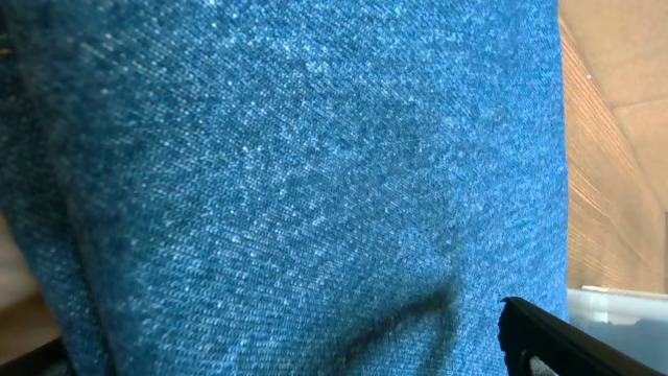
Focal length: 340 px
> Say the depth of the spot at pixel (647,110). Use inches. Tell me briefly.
19.0 inches or so.
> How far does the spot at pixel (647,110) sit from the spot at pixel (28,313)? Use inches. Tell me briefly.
roughly 26.6 inches
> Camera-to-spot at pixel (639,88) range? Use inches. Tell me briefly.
Roughly 17.3 inches.
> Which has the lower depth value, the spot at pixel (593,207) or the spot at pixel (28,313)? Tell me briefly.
That would be the spot at pixel (28,313).
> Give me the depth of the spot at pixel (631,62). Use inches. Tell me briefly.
Maybe 15.6 inches.
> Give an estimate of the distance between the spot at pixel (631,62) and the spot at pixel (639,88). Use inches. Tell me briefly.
Looks like 2.7 inches.
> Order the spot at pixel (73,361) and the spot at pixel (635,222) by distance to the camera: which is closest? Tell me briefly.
The spot at pixel (73,361) is nearer the lens.
